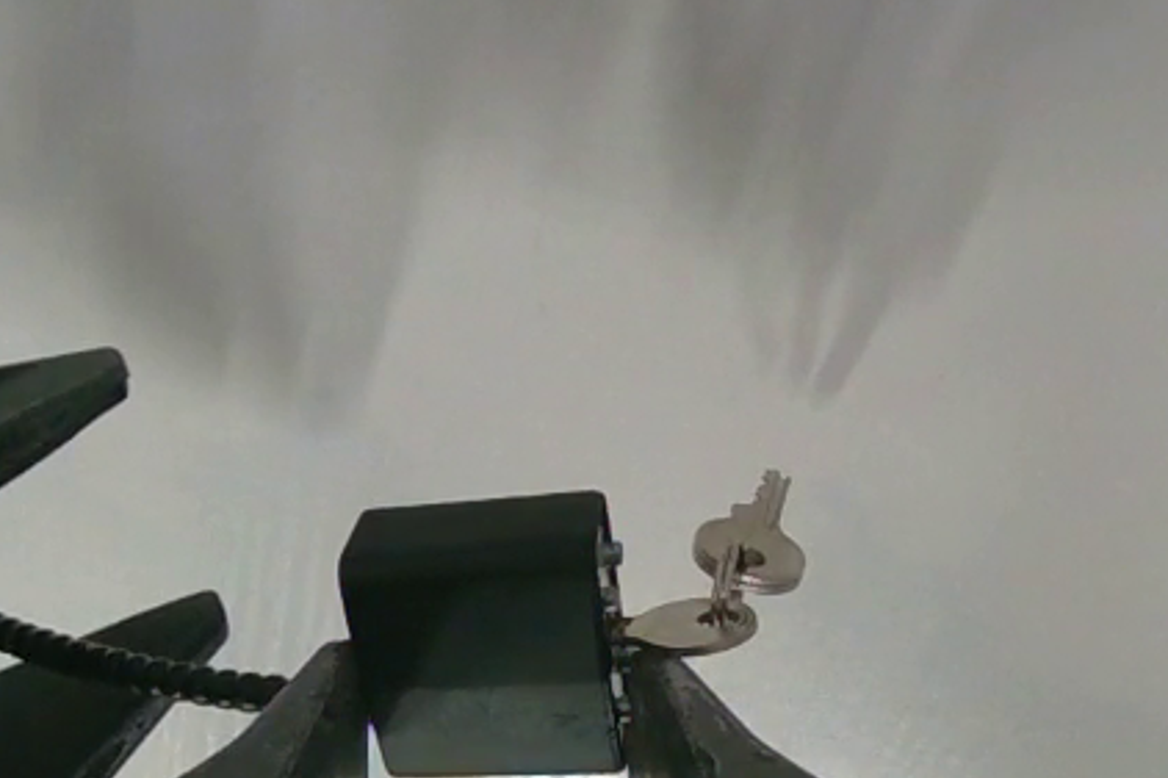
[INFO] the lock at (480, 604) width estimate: 0.032 m
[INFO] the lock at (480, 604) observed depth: 0.141 m
